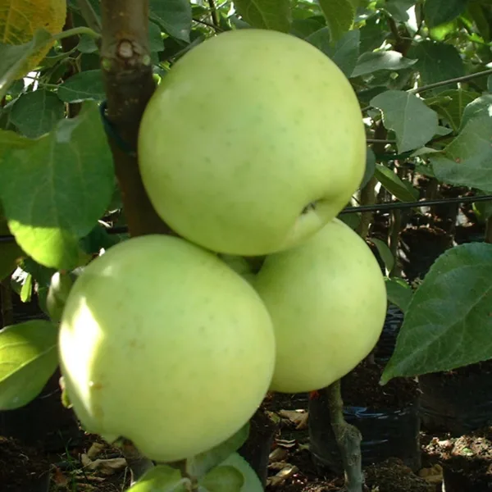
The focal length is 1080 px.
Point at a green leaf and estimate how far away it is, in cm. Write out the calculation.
Pixel: (407, 118)
Edges: (382, 93), (428, 140)
Size in the image = sqrt((428 - 382)^2 + (140 - 93)^2) = 66 px
True size: about 4.2 cm
Distance from the camera = focal length * true size / size in the image = 1080 * 4.2 / 66 = 68.7 cm
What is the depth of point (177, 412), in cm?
45.5
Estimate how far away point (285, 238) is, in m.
0.475
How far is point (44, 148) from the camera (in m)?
0.479
